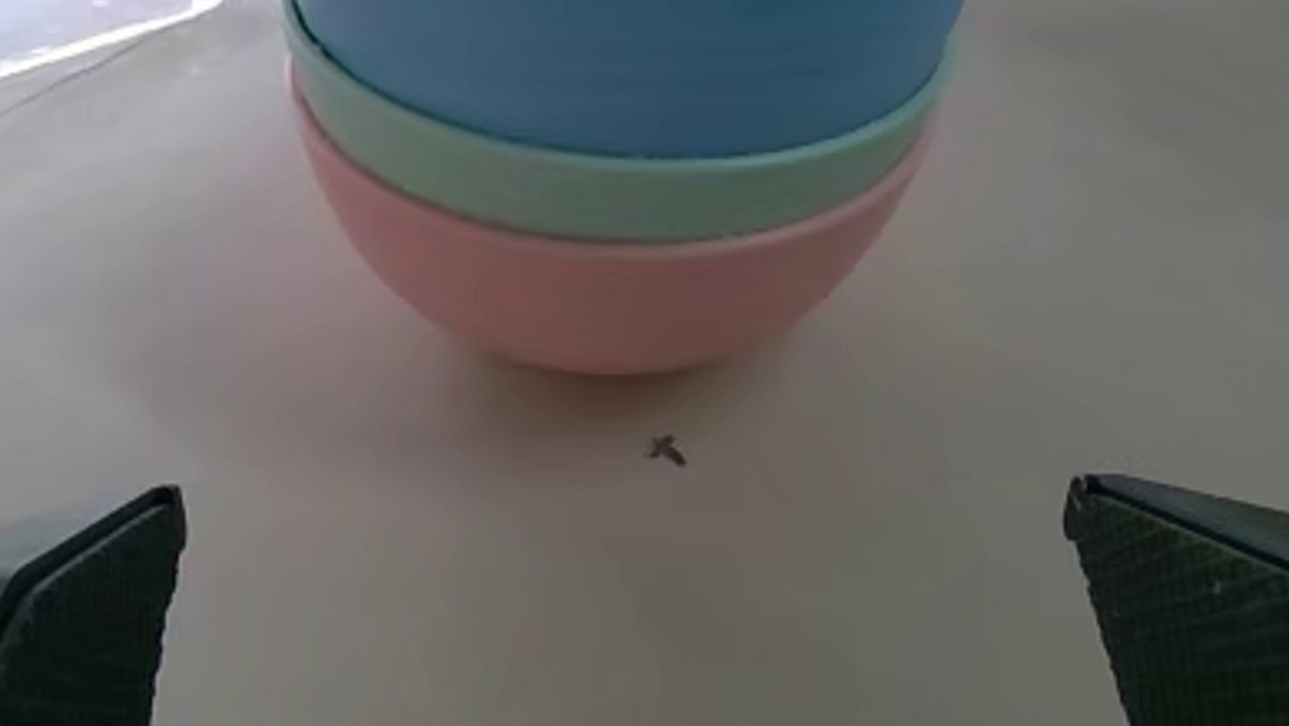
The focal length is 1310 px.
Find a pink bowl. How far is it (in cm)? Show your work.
Position in the image: (545, 303)
Edge pixels: (350, 234), (856, 258)
Span in the image = √((856 − 350)² + (258 − 234)²) = 507 px
Real span ≈ 9.4 cm
Distance = focal length × real span / span in the image = 1310 × 9.4 / 507 = 24.3 cm
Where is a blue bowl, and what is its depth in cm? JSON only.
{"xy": [601, 8], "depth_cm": 19.0}
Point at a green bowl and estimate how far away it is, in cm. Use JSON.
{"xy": [492, 180], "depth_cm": 21.5}
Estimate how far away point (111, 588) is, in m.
0.09
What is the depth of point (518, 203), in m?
0.22
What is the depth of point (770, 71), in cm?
19.8
